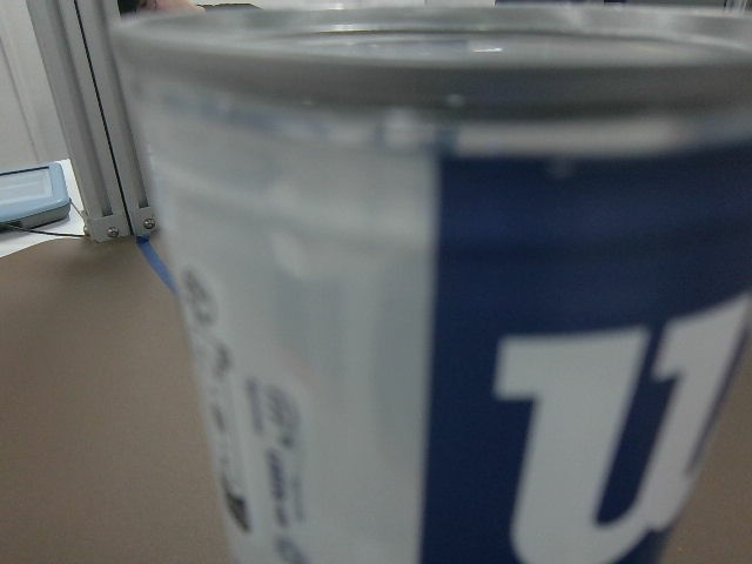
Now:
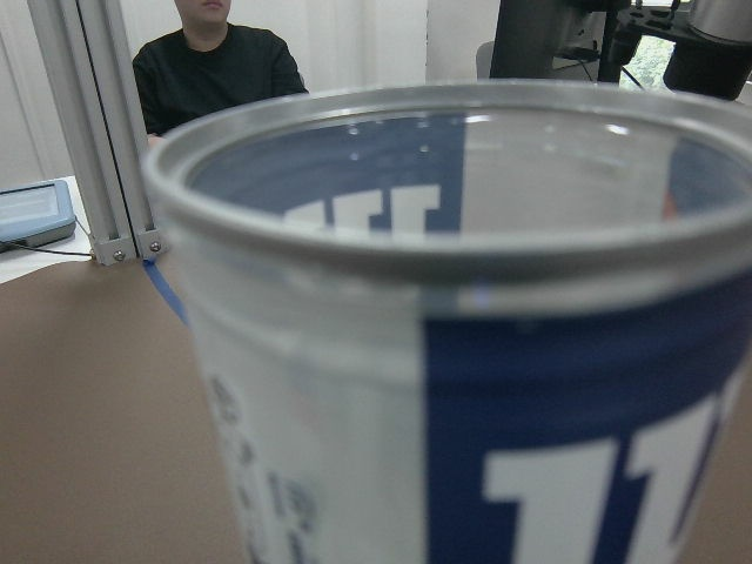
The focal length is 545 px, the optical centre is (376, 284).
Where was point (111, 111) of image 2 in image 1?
[102, 84]
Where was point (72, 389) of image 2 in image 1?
[65, 360]
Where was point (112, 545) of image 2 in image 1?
[104, 509]
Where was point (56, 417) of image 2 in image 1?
[49, 387]
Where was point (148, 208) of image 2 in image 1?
[142, 183]
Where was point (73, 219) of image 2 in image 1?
[67, 200]
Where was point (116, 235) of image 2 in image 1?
[110, 211]
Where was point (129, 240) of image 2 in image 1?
[123, 216]
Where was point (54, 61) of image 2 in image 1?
[44, 33]
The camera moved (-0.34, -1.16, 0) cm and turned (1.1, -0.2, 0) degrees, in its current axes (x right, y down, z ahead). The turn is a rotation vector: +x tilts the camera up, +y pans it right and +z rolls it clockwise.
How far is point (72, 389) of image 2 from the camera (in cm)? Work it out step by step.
Match in image 1: (65, 360)
Lens distortion: small
With the camera's turn undone = (65, 360) rotated by (-1.1, 0.2, 0) degrees = (67, 371)
Shift in y = 371 − 389 = -18 px
Pixels from centre = 371 − 284 = 87 px
Depth = (focal length × move down − pixels from centre × move ahead) / shift = (545 × (-1.16) − 87 × 0) / (-18) = (-632.2 − 0) / (-18) = -632.2 / (-18) = 35.1 cm
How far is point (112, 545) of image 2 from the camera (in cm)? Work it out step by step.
Match in image 1: (104, 509)
Lens distortion: small
With the camera's turn undone = (104, 509) rotated by (-1.1, 0.2, 0) degrees = (104, 521)
Shift in y = 521 − 545 = -24 px
Pixels from centre = 521 − 284 = 237 px
Depth = (focal length × move down − pixels from centre × move ahead) / shift = (545 × (-1.16) − 237 × 0) / (-24) = (-632.2 − 0) / (-24) = -632.2 / (-24) = 26.3 cm
